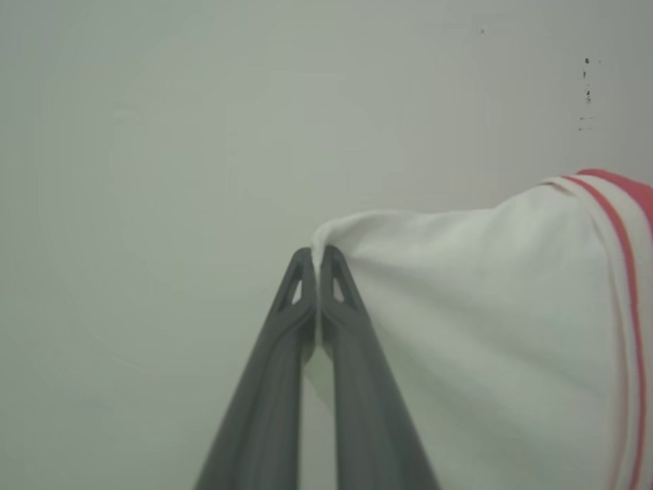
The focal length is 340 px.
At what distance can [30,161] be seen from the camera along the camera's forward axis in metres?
0.298

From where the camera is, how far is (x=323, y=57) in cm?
30.6

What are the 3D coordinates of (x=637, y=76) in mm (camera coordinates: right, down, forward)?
(298, -161, 301)

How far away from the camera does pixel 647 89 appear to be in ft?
0.987

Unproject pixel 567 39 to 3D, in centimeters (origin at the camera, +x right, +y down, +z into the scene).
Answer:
(23.0, -19.6, 30.5)

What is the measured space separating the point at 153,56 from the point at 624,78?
439 millimetres

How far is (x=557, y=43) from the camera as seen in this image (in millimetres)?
306

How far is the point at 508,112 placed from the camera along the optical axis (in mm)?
318

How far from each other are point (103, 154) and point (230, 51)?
0.146 m

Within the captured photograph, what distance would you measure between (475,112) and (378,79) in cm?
9.9

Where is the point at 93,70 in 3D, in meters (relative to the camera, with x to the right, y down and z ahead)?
(-0.205, -0.154, 0.294)

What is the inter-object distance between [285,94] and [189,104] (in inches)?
3.42

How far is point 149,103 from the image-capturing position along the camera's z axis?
0.303 m

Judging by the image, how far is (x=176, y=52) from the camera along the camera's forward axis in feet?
0.971

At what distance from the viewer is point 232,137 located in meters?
0.318

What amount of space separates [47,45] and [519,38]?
1.405 feet

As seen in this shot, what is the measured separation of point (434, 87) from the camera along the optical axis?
316 millimetres
